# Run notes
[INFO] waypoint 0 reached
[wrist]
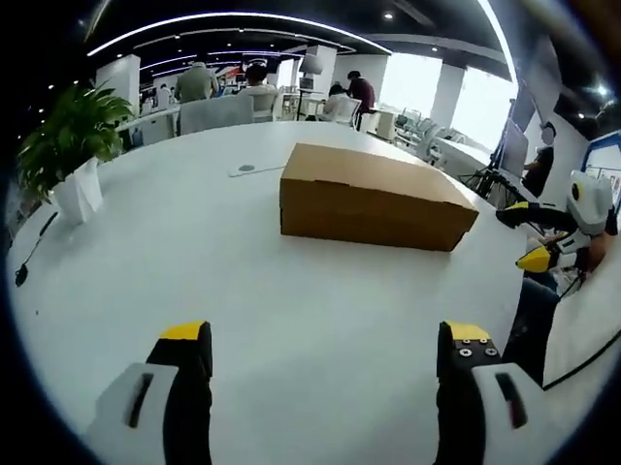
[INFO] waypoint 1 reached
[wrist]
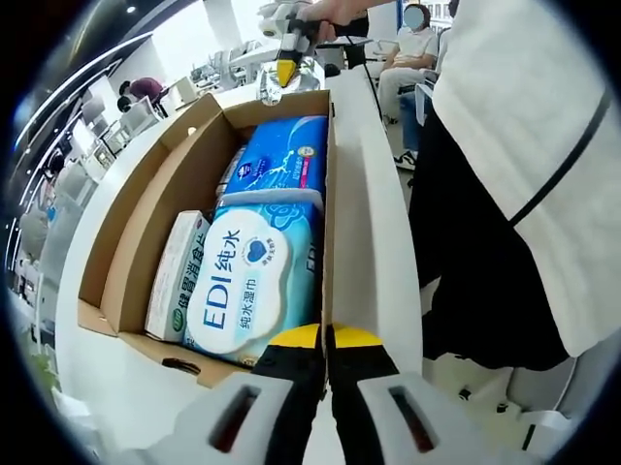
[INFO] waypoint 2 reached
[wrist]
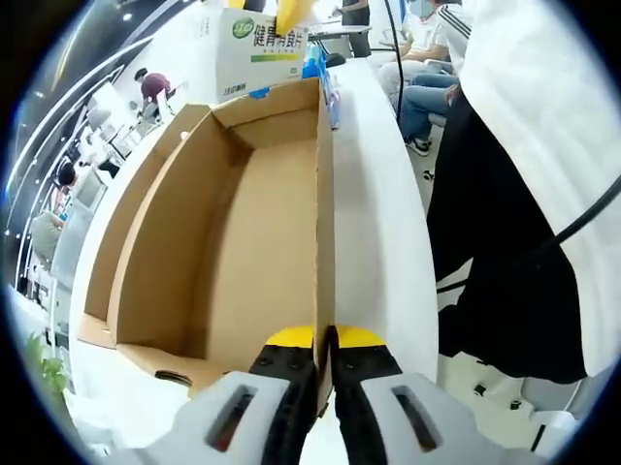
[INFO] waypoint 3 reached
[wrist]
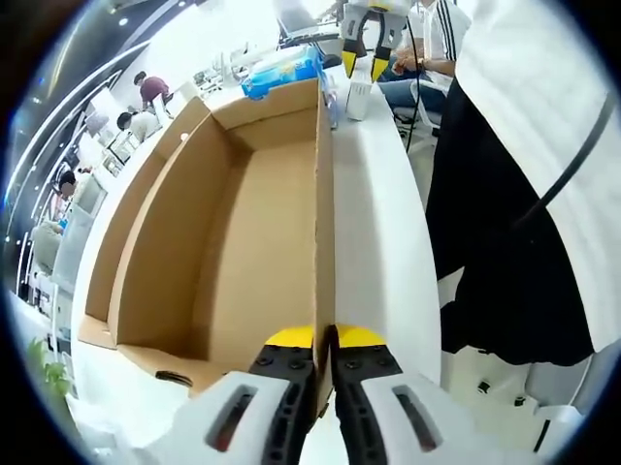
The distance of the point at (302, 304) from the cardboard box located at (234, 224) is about 121 mm.
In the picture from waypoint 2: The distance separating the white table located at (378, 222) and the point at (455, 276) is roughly 893 mm.
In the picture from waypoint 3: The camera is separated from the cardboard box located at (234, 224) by 216 mm.
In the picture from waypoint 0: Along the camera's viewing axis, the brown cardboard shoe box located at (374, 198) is 245 mm out.
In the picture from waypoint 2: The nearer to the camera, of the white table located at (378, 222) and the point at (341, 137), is the white table located at (378, 222).
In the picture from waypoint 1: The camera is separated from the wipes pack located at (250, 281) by 131 mm.
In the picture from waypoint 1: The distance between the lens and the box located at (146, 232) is 130 mm.
